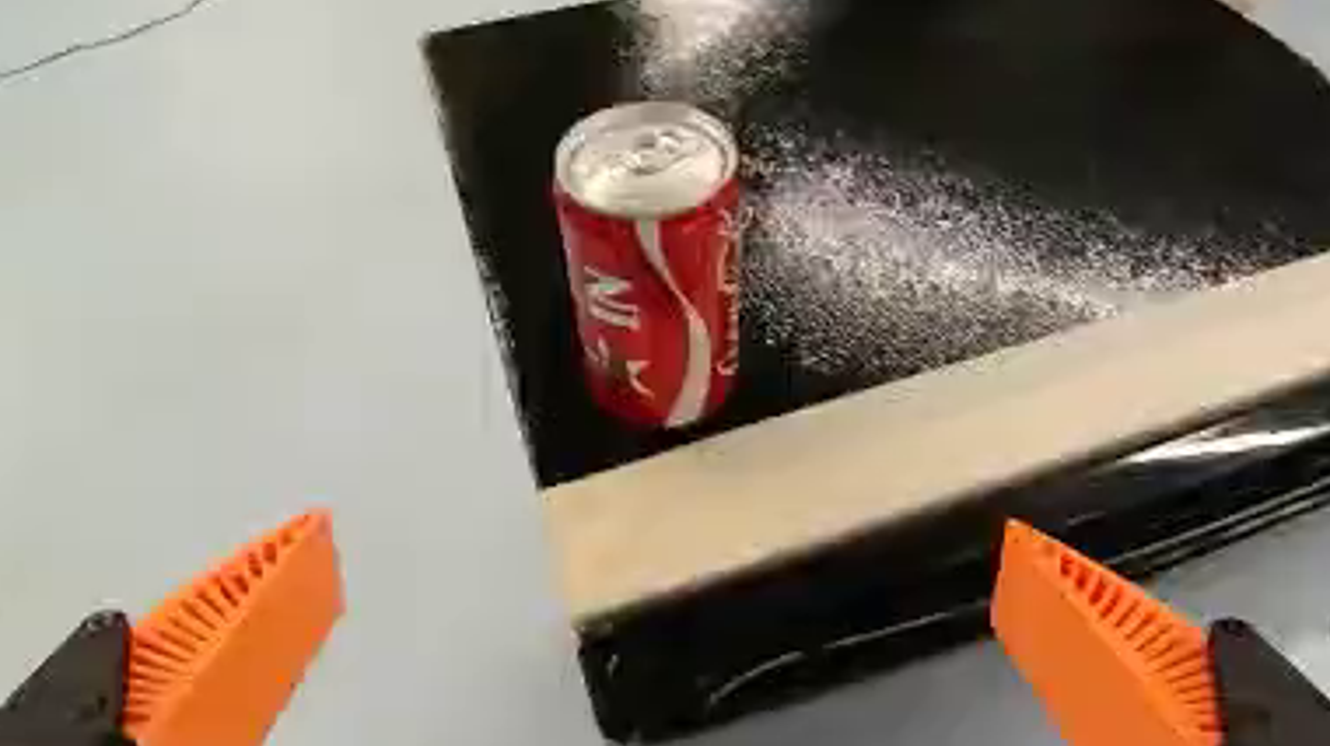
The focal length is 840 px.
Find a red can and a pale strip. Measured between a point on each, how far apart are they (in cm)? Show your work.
Red can: at (649, 267), depth ~ 26.6 cm
Pale strip: at (1062, 422), depth ~ 30.8 cm
Difference in the image plane ~ 15.9 cm
Depth difference = 30.8 - 26.6 = 4.2 cm
Total distance = sqrt(difference in the image plane**2 + depth difference**2) = sqrt(15.9**2 + 4.2**2) = 16.4 cm
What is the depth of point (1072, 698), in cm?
15.2
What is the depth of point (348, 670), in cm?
105.1
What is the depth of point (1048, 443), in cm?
30.2
